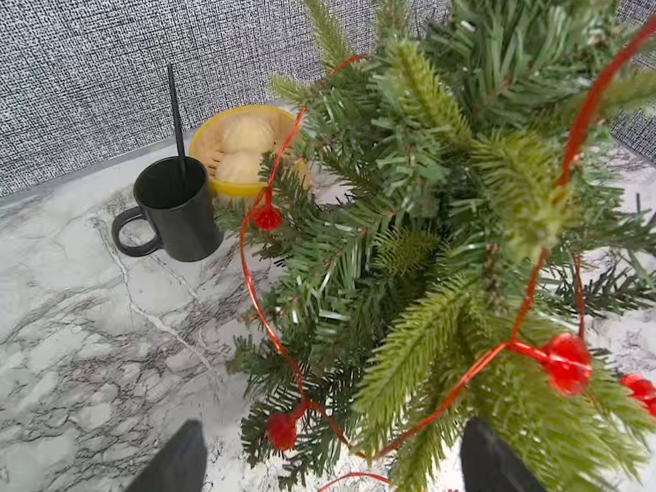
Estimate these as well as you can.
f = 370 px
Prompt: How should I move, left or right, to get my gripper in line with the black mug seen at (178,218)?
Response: I'm going with left.

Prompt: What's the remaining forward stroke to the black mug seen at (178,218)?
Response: Approximately 30.0 centimeters.

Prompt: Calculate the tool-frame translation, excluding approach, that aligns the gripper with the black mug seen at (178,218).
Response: It's 15.8 centimeters to the left and 8.6 centimeters down in the gripper's frame.

